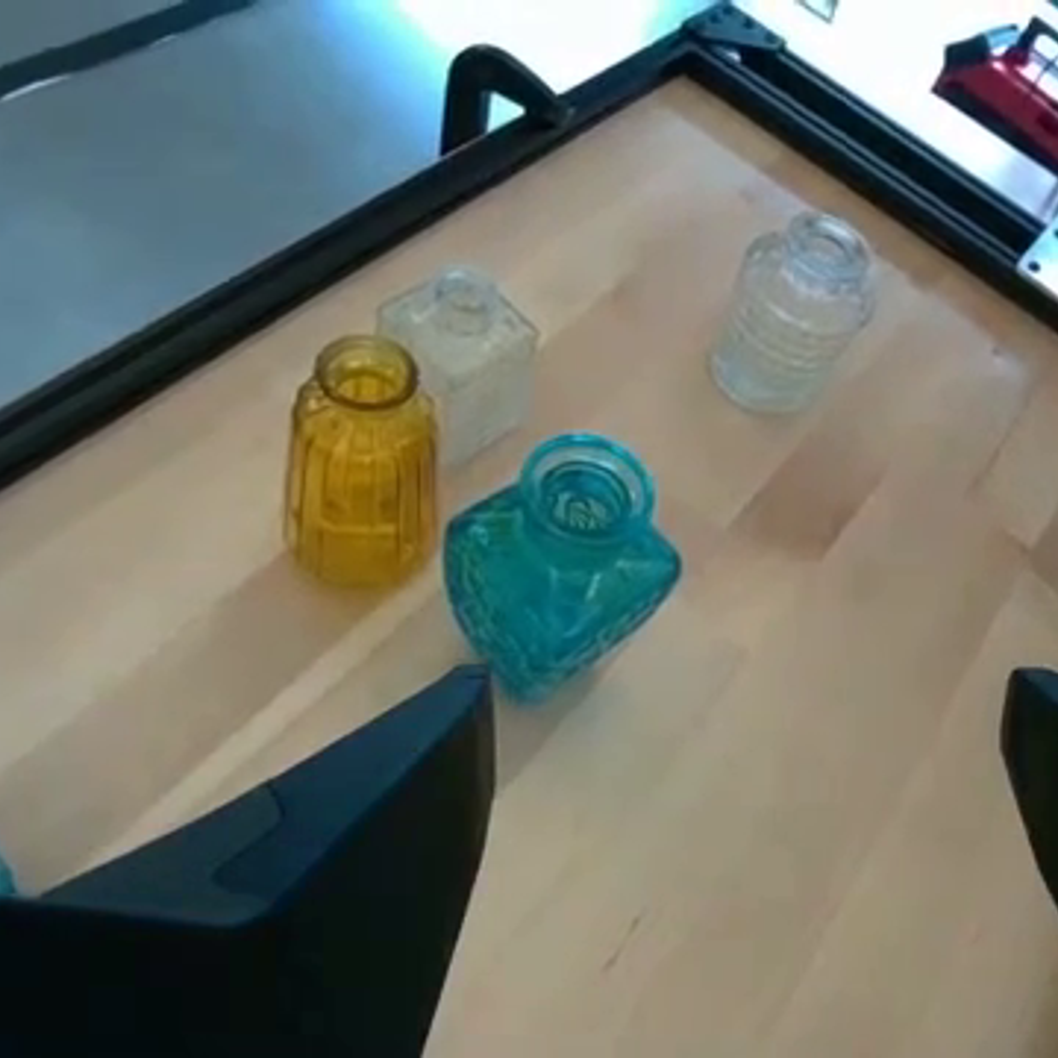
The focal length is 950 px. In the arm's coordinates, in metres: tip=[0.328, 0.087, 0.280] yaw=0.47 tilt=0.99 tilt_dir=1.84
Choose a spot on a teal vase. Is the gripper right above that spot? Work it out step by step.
Teal vase: at (559, 568)
Where the gripper would land: (455, 1038)
Error right in the image ≈ 0.008 m
Error up in the image ≈ 0.136 m
Image right, in the arm's axes = (cos(yaw), sin(yaw)) = (cos(0.47), sin(0.47)) = (0.892, 0.453)
Image up, in the arm's axes = (-sin(yaw), cos(yaw)) = (-0.453, 0.892)
Move = error right × image right + error up × image up = 0.008 × (0.892, 0.453) + 0.136 × (-0.453, 0.892) = (-0.054, 0.125) m
New position = tip + move = (0.328, 0.087) + (-0.054, 0.125) = (0.274, 0.212) m
Distance to move = √((-0.054)² + 0.125²) = 0.136 m
Lined up (within 0.02 m)? 0.136 ≥ 0.02, so no
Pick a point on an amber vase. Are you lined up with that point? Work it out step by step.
Amber vase: at (362, 465)
Where the gripper would land: (455, 1038)
Error right in the image ≈ -0.068 m
Error up in the image ≈ 0.180 m
Image right, in the arm's axes = (cos(yaw), sin(yaw)) = (cos(0.47), sin(0.47)) = (0.892, 0.453)
Image up, in the arm's axes = (-sin(yaw), cos(yaw)) = (-0.453, 0.892)
Move = error right × image right + error up × image up = -0.068 × (0.892, 0.453) + 0.180 × (-0.453, 0.892) = (-0.142, 0.130) m
New position = tip + move = (0.328, 0.087) + (-0.142, 0.130) = (0.186, 0.217) m
Distance to move = √((-0.142)² + 0.130²) = 0.193 m
Lined up (within 0.02 m)? 0.193 ≥ 0.02, so no
